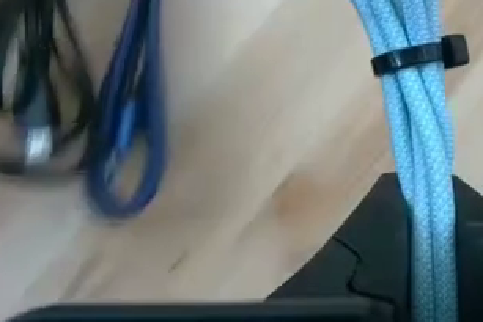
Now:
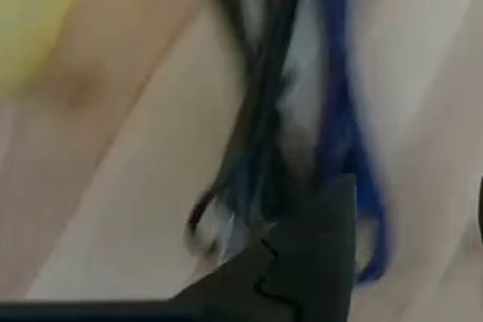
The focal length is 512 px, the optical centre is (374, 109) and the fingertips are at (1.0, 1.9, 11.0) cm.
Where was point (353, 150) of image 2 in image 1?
[143, 78]
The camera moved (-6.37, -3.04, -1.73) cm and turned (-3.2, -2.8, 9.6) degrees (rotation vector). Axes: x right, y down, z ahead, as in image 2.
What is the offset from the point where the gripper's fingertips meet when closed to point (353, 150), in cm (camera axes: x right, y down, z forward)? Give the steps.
Same point in image 1: (143, 78)
Lens distortion: small
With the camera's turn undone = (143, 78) rotated by (3.2, 2.8, -9.6) degrees = (168, 87)
Parallax in x = 168 - 353 = -185 px
Pixels from centre = 168 - 374 = -206 px
Depth = (focal length * move right - pixels from centre * move ahead) / parallax = (512 * (-6.37) - (-206) * (-1.73)) / (-185) = (-3261.44 - 356.38) / (-185) = -3617.82 / (-185) = 19.6 cm
Right of the camera = (x - centre x) * depth / focal length = (353 - 374) * 19.6 / 512 = -0.8 cm
Down from the camera = (y - centre y) * depth / focal length = (150 - 109) * 19.6 / 512 = 1.6 cm
Offset = (right, down, depth) - fingertips = (-0.8, 1.6, 19.6) - (1.0, 1.9, 11.0) = (-1.8, -0.3, 8.6) cm
Between the fingers? no
